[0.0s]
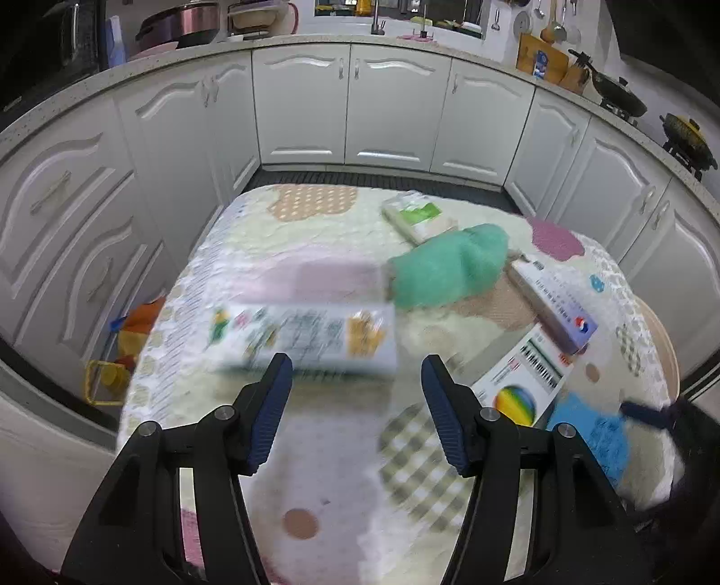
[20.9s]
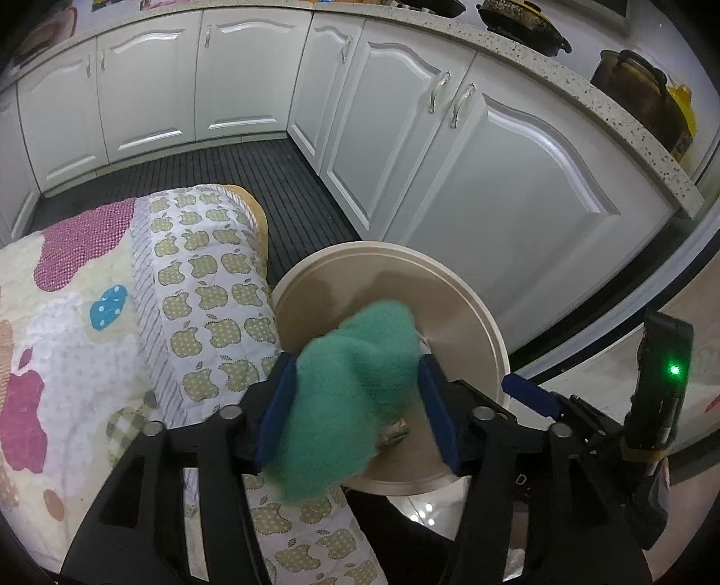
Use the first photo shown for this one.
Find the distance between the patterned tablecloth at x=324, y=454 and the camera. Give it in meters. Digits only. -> 0.151
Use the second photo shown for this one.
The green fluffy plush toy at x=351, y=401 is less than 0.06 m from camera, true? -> No.
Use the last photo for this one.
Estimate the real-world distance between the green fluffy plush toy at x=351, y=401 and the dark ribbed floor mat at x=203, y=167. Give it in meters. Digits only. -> 1.253
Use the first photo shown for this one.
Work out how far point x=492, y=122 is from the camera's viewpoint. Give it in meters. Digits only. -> 1.091
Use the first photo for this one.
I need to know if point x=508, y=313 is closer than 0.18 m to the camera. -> No.
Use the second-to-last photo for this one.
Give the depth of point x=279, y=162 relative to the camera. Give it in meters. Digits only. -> 1.328
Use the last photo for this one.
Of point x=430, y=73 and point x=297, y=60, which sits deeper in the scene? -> point x=297, y=60
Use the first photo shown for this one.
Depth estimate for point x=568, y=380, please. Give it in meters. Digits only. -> 0.185
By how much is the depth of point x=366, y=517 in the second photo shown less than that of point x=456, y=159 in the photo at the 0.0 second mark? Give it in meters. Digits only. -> 0.962
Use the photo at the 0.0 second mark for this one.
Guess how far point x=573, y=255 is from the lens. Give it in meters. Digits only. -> 0.290
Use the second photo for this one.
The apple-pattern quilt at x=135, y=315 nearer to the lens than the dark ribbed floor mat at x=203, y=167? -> Yes.
